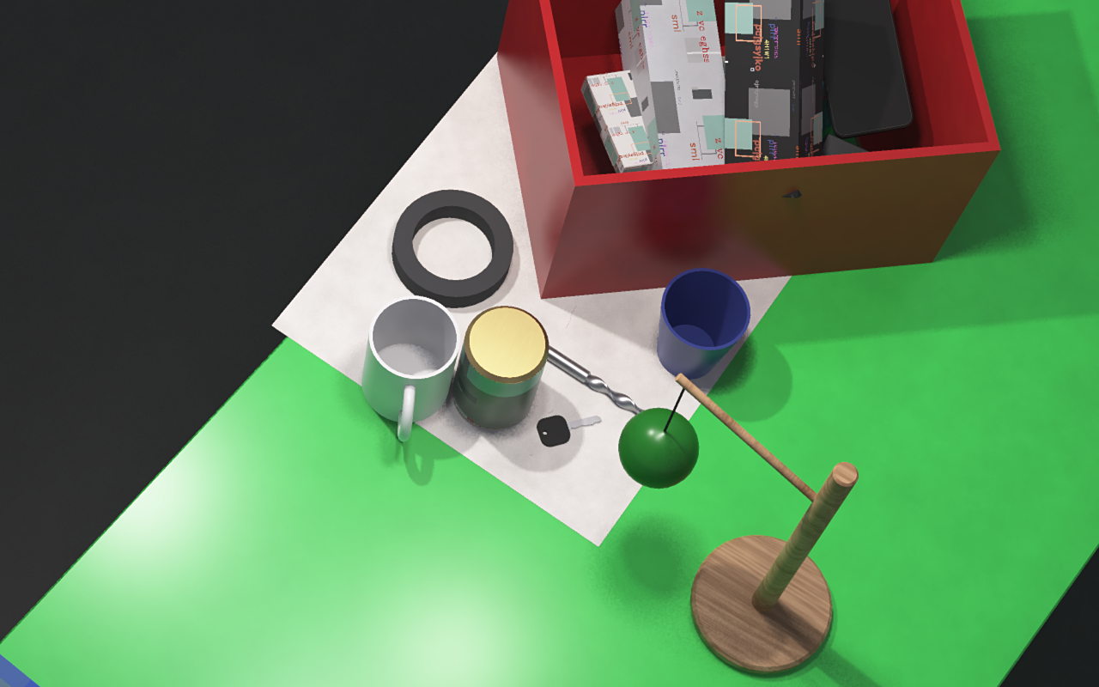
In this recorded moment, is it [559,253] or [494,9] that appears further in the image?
[494,9]

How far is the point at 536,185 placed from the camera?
2.272m

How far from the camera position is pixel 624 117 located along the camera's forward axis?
2244 millimetres

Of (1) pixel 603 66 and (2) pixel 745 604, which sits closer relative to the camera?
(2) pixel 745 604

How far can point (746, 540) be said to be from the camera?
2215 millimetres

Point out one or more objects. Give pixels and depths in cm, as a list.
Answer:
- can [500,367]: 214.7 cm

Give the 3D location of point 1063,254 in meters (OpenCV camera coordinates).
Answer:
(0.493, -0.085, 2.399)

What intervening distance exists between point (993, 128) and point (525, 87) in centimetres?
42.2

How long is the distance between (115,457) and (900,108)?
50.92 inches

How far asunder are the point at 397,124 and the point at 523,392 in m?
1.310

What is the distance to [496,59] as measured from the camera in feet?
7.886

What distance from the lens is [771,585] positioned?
2132 mm

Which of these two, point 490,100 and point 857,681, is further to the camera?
point 490,100

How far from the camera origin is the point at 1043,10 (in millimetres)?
2515

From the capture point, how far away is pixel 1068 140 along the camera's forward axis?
8.051 feet

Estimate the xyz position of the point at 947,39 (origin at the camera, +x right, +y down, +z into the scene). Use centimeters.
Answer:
(35.9, -27.4, 225.4)

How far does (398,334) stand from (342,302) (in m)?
0.069

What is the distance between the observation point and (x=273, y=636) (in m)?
2.135
